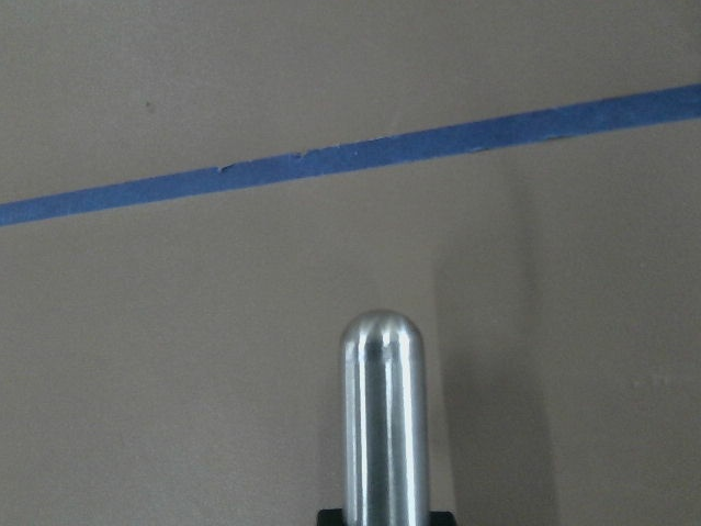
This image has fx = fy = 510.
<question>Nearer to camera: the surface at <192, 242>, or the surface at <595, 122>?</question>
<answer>Of the surface at <192, 242> and the surface at <595, 122>, the one in front from the camera's view is the surface at <595, 122>.</answer>
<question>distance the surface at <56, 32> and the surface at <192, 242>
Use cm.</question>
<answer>In the real scene, the surface at <56, 32> and the surface at <192, 242> are separated by 11.2 centimeters, point to point.</answer>
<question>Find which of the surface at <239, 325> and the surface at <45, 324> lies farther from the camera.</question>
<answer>Of the surface at <239, 325> and the surface at <45, 324>, the camera is farther from the surface at <45, 324>.</answer>
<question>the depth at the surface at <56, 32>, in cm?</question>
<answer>From the look of it, the surface at <56, 32> is 21.9 centimeters from the camera.</answer>
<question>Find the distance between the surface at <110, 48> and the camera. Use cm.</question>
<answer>The camera is separated from the surface at <110, 48> by 21.1 centimeters.</answer>
